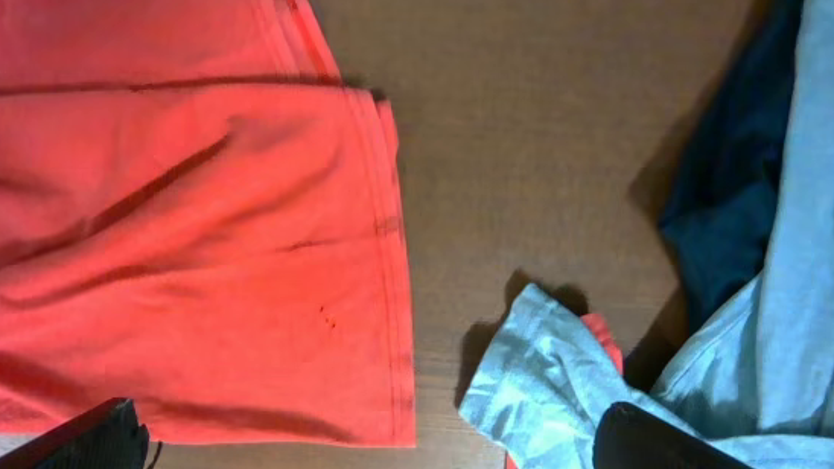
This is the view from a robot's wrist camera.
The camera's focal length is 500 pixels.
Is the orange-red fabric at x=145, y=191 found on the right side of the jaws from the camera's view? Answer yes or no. no
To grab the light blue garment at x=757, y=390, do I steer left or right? right
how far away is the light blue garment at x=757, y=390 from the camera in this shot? 0.291 metres
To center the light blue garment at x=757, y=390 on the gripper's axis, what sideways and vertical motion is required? right 0.230 metres / down 0.128 metres
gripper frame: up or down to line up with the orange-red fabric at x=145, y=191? down
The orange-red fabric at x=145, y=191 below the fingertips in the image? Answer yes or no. no
